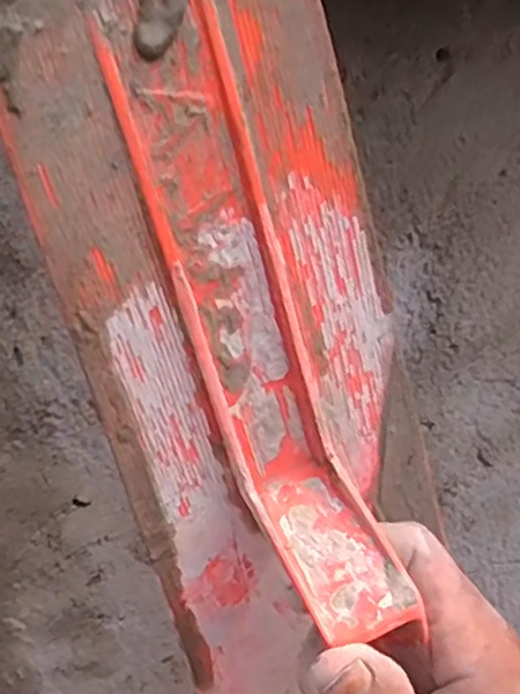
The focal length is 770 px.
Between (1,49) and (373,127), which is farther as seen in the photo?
(373,127)

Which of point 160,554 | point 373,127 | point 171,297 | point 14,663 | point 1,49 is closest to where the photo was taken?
point 1,49

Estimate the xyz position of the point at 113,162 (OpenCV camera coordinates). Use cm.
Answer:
(-3.7, -4.5, 19.8)

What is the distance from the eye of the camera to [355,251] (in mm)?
232

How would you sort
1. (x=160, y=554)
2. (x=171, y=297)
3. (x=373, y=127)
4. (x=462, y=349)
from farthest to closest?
(x=462, y=349)
(x=373, y=127)
(x=160, y=554)
(x=171, y=297)

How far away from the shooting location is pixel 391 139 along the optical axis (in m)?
0.298

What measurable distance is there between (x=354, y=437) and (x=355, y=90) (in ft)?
0.411

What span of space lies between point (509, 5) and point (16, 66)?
0.179 meters

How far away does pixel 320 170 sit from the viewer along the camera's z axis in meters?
0.220

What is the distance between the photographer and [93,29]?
18.8 centimetres

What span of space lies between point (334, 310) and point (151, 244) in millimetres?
60

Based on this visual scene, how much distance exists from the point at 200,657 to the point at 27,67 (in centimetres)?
19.0

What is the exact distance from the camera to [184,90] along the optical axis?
0.656 ft

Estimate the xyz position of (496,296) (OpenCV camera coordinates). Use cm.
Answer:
(9.9, -2.0, 33.4)

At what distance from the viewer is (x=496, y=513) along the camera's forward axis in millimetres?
391

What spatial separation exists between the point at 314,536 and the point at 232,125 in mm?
119

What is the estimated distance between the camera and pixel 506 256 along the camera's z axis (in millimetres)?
326

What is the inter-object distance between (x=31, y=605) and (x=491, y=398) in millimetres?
244

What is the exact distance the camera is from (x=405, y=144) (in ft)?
0.980

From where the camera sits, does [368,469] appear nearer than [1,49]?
No

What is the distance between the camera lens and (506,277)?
0.331 metres

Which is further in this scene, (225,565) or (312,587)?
(225,565)

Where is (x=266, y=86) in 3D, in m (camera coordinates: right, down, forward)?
(0.001, -0.066, 0.208)
